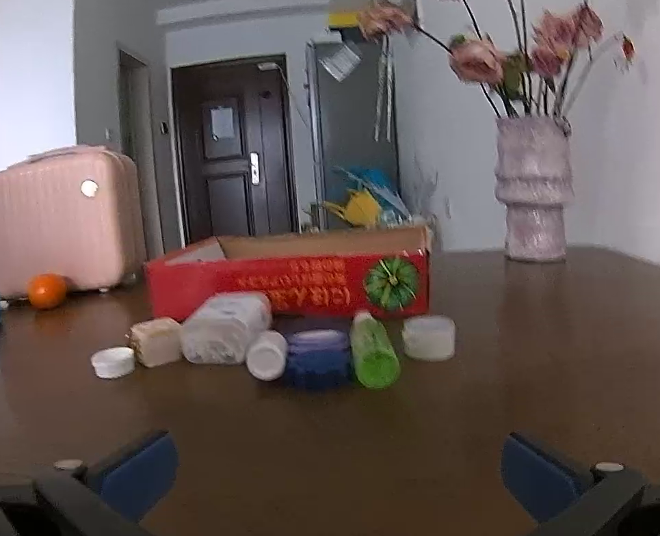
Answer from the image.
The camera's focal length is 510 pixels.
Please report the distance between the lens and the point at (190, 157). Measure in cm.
about 502.1 centimetres
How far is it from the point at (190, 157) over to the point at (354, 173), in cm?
about 260.1 centimetres
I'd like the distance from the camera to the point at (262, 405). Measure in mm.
about 355 millimetres
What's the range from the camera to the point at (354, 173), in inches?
about 119.5 inches
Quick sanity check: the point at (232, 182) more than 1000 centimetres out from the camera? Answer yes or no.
no
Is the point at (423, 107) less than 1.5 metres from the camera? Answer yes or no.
no
